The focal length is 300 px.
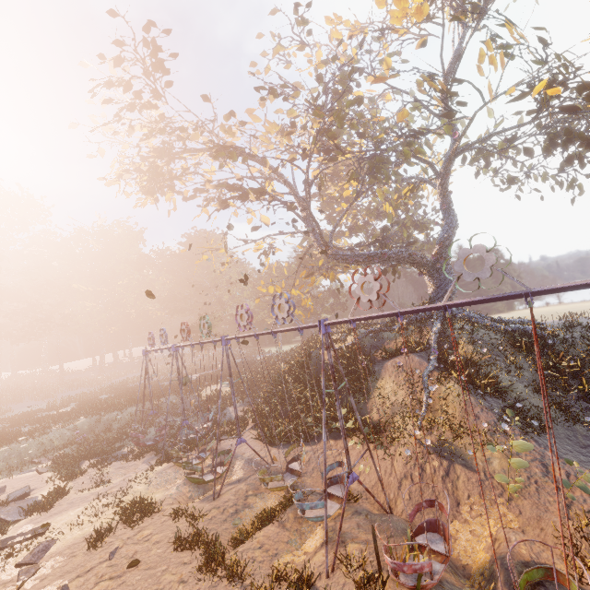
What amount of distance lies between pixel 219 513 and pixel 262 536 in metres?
2.60

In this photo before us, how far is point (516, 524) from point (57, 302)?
69.9 metres

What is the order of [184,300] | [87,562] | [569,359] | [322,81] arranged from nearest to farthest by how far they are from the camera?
[87,562]
[569,359]
[322,81]
[184,300]

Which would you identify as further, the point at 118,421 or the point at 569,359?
the point at 118,421

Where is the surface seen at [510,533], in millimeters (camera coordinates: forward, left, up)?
(7617, -5558, -6153)

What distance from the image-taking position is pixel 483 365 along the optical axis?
1462 cm

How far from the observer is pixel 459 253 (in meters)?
5.99

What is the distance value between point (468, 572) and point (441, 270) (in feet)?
56.4

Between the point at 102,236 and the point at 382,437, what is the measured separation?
243 feet

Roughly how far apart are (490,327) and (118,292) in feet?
245

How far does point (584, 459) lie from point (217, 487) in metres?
14.4

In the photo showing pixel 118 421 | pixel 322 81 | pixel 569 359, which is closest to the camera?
pixel 569 359

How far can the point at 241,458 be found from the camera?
1527 centimetres

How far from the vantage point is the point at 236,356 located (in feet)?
213

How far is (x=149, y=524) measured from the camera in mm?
10711

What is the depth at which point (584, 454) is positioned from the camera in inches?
419

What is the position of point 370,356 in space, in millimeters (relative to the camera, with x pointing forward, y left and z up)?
(18000, -4584, -3741)

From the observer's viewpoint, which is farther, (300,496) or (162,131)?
(162,131)

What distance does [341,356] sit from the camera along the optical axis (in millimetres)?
18453

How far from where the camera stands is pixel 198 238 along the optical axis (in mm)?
59875

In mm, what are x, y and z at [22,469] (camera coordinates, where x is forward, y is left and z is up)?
(18469, 17055, -10937)

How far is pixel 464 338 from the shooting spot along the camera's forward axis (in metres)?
16.7

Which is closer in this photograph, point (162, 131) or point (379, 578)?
point (379, 578)
